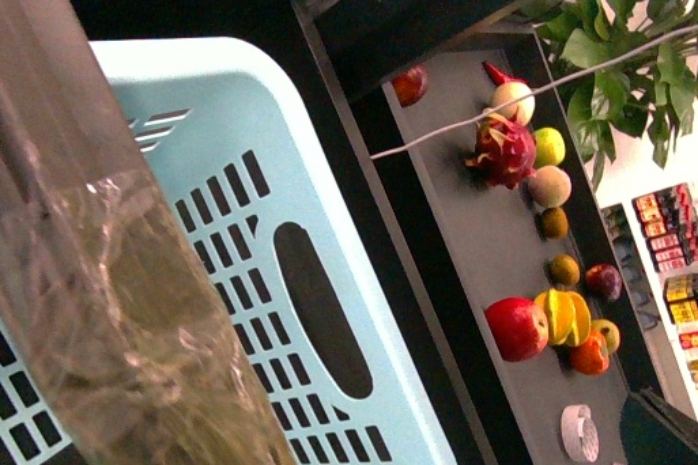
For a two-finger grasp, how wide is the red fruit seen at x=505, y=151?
about 0.102 m
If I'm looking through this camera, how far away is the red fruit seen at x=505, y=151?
about 0.874 m
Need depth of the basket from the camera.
about 0.277 m
